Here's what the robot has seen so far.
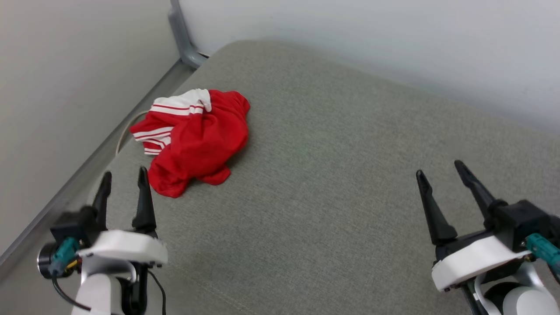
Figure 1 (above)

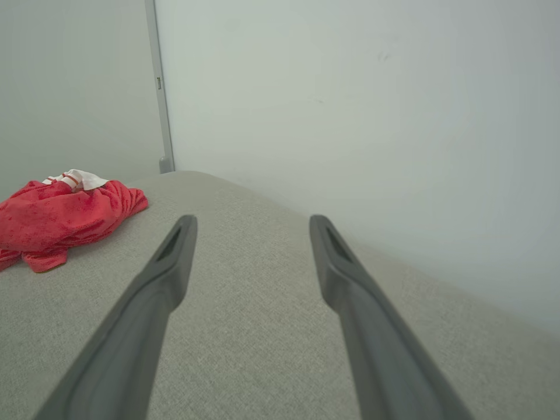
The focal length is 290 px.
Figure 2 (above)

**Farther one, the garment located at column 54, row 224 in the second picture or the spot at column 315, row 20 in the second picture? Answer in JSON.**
{"result": "spot at column 315, row 20 in the second picture"}

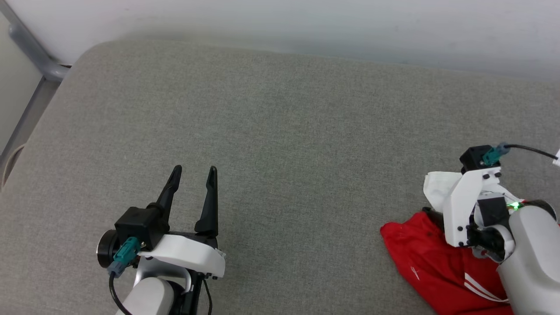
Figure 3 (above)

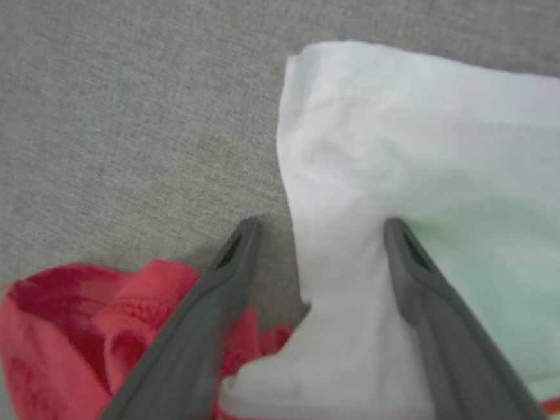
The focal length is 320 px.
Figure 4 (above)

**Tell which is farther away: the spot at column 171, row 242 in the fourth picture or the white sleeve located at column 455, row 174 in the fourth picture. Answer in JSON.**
{"result": "spot at column 171, row 242 in the fourth picture"}

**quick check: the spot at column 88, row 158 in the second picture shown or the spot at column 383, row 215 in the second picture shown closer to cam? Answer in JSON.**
{"result": "spot at column 383, row 215 in the second picture shown"}

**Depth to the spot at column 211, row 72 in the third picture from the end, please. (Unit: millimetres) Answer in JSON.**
{"result_mm": 762}

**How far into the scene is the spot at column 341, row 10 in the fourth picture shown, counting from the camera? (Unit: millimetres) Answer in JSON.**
{"result_mm": 95}

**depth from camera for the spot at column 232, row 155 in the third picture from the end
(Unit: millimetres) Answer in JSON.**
{"result_mm": 826}

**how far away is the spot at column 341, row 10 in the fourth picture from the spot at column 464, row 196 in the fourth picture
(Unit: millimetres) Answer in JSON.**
{"result_mm": 69}

